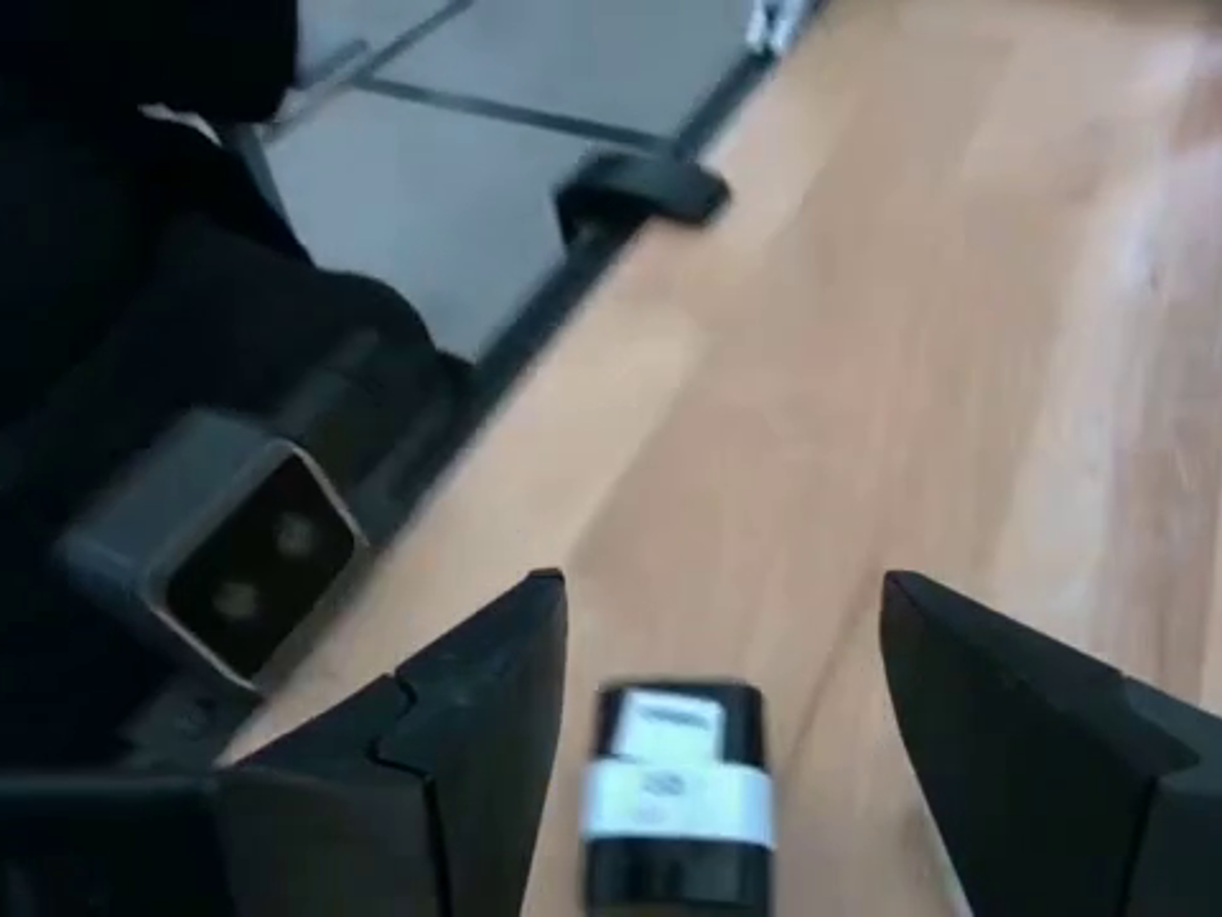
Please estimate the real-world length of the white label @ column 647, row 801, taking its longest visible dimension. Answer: I'd say 3.1 cm.
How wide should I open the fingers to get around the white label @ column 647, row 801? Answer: roughly 1.2 cm
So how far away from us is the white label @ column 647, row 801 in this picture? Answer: 13.7 cm.
